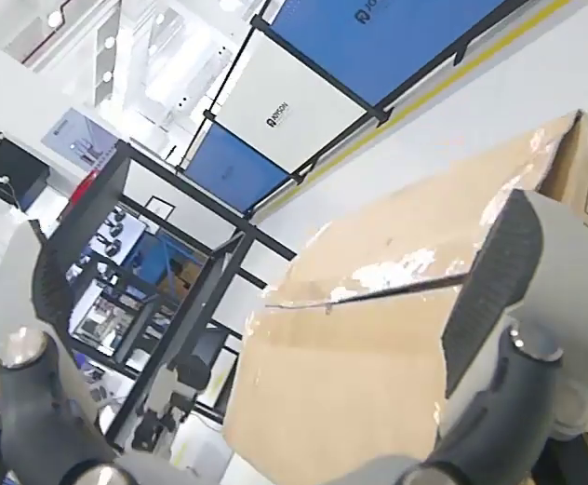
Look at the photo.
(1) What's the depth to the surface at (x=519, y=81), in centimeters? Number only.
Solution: 184.4
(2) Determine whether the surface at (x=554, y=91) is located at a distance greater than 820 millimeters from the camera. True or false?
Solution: True
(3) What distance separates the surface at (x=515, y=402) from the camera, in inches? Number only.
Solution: 2.8
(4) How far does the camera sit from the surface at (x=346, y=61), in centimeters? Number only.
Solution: 294.0
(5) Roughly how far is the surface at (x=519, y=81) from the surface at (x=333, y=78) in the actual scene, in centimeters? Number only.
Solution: 152.3
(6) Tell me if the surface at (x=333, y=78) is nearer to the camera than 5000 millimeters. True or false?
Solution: True
